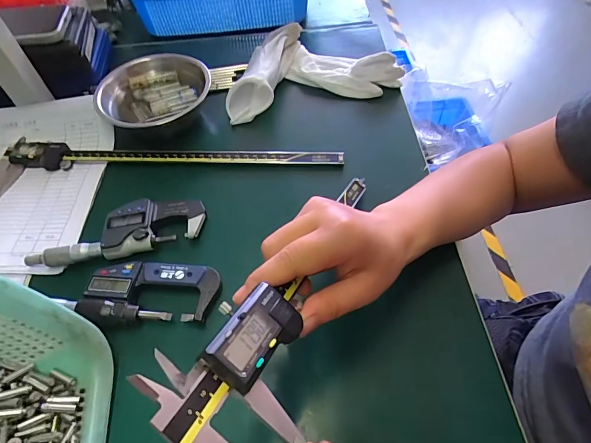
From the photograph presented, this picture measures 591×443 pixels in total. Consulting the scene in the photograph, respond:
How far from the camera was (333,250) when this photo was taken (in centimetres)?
22.9

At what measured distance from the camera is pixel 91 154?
0.426 meters

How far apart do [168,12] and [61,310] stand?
1.406ft

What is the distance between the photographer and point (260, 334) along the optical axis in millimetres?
201

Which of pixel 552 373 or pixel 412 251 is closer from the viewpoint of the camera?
pixel 412 251

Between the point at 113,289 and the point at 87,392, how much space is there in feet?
0.267

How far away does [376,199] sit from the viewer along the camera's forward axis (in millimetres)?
389

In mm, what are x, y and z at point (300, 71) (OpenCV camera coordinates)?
(7, -188, 481)

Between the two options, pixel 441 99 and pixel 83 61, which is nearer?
pixel 83 61

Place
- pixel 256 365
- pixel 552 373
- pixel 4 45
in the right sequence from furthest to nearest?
1. pixel 4 45
2. pixel 552 373
3. pixel 256 365

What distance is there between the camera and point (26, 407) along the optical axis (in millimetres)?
267

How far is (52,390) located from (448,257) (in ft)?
1.120

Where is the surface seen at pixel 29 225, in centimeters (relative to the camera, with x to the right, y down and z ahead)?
(-26.6, 0.4, 38.3)

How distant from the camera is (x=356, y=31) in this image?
56.0 cm

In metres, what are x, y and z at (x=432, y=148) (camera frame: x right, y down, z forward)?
(0.367, -0.195, 1.027)

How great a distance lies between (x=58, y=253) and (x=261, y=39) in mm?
405

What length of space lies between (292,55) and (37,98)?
0.309 metres

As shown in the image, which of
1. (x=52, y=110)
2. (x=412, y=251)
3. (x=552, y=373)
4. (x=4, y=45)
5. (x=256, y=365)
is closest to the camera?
(x=256, y=365)

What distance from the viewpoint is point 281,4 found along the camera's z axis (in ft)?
1.761

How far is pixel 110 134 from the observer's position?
432 mm

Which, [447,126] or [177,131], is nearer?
[177,131]

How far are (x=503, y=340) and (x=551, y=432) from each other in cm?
9.5

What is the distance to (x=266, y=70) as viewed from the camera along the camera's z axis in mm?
451
